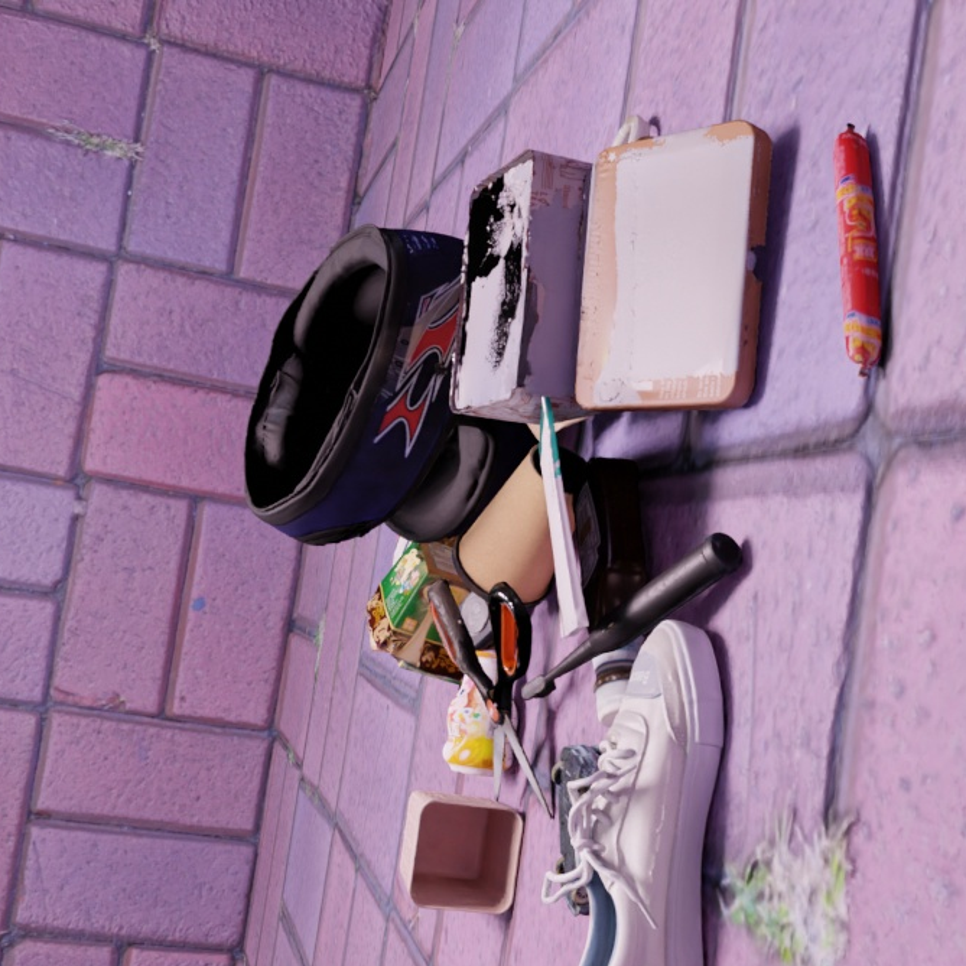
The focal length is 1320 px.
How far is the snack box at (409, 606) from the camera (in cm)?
136.3
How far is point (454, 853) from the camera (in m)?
1.115
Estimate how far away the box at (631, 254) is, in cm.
89.4
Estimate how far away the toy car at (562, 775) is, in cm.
92.6
